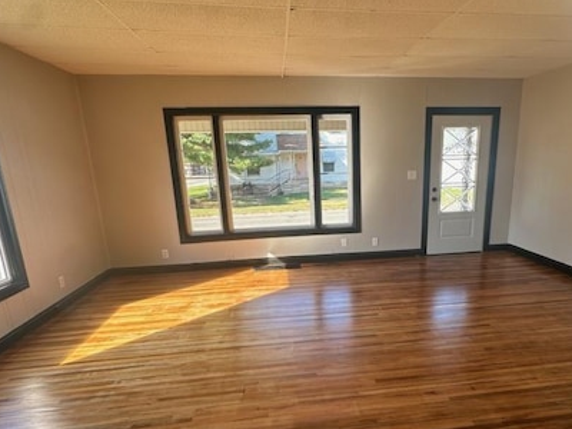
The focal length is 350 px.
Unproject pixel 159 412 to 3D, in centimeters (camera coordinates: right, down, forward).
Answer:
(-76, 124, 217)

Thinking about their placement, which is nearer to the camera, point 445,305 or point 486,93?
point 445,305

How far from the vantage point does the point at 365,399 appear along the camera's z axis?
206 cm

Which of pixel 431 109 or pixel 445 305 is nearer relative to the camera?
pixel 445 305

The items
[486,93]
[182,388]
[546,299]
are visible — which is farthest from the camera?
[486,93]

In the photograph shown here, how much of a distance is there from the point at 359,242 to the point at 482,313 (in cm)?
228

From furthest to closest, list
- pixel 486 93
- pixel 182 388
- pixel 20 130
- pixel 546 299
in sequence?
pixel 486 93 → pixel 20 130 → pixel 546 299 → pixel 182 388

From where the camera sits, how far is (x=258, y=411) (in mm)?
2081

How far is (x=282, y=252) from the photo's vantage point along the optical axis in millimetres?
5170

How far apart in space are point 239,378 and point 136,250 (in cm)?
323

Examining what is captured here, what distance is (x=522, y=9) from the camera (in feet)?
8.15

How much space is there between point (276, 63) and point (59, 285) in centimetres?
335

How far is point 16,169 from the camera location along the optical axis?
3.73m

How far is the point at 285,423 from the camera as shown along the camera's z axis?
1939mm

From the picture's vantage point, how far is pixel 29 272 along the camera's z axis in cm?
369

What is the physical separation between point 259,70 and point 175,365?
135 inches

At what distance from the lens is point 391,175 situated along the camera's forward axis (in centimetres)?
502

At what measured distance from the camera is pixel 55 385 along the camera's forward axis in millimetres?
2606

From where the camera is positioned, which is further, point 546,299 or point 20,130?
point 20,130

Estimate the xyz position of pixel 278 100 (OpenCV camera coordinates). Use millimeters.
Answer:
(-35, -1458, 4940)

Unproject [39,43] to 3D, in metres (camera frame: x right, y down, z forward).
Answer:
(-2.08, -1.44, 3.66)

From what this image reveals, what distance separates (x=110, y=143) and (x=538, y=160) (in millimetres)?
5678

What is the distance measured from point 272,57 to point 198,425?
3454mm
